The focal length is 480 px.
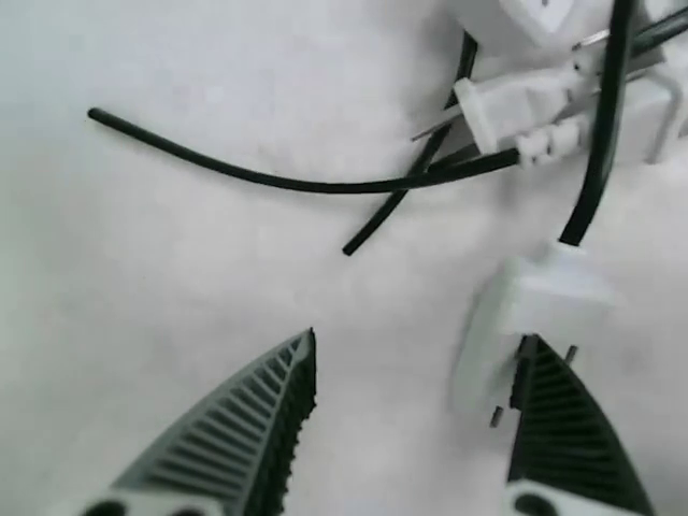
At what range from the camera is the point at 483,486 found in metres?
0.156

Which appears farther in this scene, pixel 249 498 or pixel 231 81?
pixel 231 81

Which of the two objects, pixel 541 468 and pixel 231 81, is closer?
pixel 541 468

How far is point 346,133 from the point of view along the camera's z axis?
0.463 ft

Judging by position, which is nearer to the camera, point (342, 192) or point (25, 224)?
point (342, 192)

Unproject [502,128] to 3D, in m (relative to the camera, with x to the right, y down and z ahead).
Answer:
(0.039, -0.032, 0.120)

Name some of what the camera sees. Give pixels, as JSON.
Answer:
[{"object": "black cord", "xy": [269, 178]}]

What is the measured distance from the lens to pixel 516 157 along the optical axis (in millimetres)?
121

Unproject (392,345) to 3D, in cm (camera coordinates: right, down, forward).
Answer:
(1.5, 2.7, 15.1)

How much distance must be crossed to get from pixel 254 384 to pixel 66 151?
0.343 ft

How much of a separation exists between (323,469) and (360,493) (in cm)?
1.5

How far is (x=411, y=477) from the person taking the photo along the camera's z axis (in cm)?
15.8

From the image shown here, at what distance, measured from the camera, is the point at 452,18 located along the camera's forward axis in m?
0.132

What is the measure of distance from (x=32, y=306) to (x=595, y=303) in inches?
6.74

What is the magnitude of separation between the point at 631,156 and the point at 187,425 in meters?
0.120

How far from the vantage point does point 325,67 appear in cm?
13.8

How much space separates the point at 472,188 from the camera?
14.0 cm

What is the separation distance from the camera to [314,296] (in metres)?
0.151
